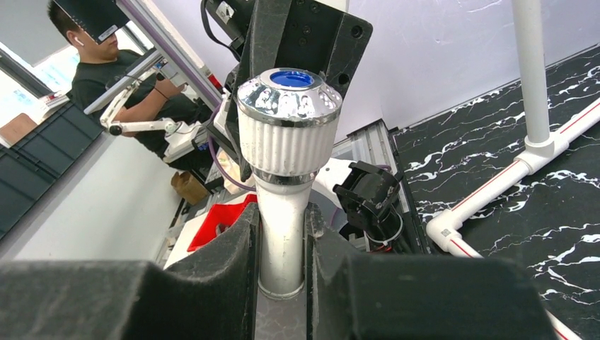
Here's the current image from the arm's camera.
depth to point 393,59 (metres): 0.652
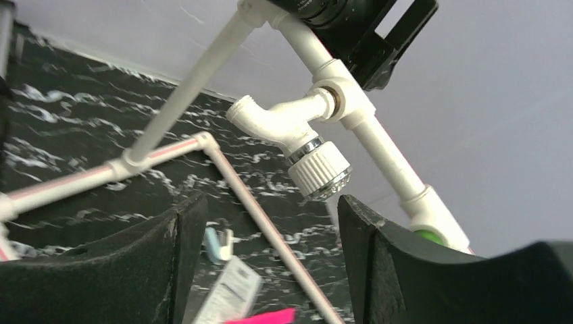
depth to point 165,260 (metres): 0.098
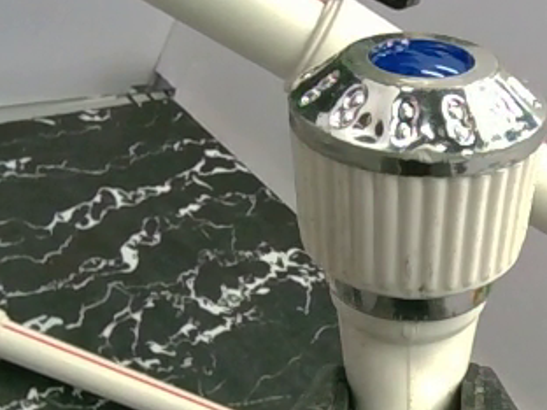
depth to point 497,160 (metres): 0.098
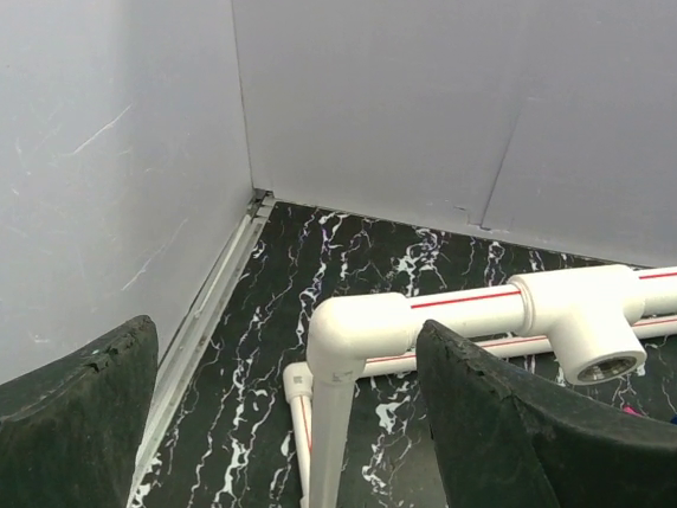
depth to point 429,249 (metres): 0.836
